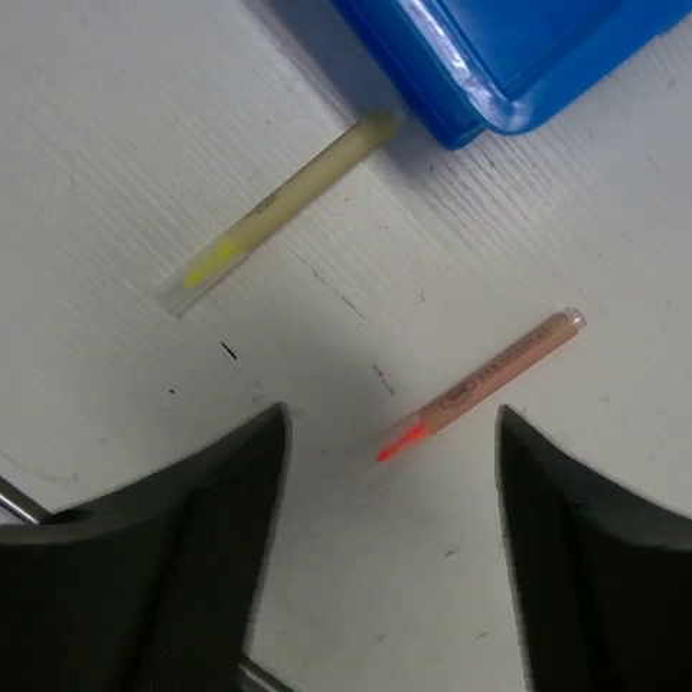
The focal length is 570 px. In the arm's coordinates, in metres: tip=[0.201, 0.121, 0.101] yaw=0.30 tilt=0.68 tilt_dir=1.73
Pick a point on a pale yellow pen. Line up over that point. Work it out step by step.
Pale yellow pen: pixel (374, 130)
Spot straight below the gripper: (376, 347)
Error right in the picture ≈ -0.001 m
Error up in the picture ≈ 0.086 m
Picture right, in the arm's axes = (cos(yaw), sin(yaw)) = (cos(0.30), sin(0.30)) = (0.955, 0.296)
Picture up, in the arm's axes = (-sin(yaw), cos(yaw)) = (-0.296, 0.955)
Move = error right * picture right + error up * picture up = -0.001 * (0.955, 0.296) + 0.086 * (-0.296, 0.955) = (-0.026, 0.082) m
Target = tip + move = (0.201, 0.121) + (-0.026, 0.082) = (0.175, 0.203) m
Distance to move = sqrt((-0.026)^2 + 0.082^2) = 0.086 m
Lined up already (within 0.02 m)? 0.086 >= 0.02, so no
